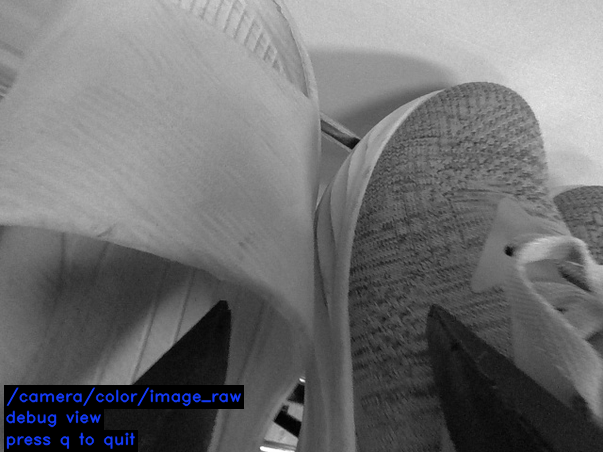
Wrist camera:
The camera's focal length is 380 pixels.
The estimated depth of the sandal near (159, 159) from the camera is 7.4 centimeters.
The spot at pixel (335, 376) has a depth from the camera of 11.2 centimeters.
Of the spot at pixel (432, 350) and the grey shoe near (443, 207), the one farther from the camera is the grey shoe near (443, 207).
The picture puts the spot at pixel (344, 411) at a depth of 10.7 centimeters.
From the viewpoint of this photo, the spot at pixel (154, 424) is 6.0 centimeters away.
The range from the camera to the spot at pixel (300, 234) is 9.7 centimeters.
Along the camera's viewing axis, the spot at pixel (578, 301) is 8.5 centimeters out.
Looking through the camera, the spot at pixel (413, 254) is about 11.6 centimeters away.
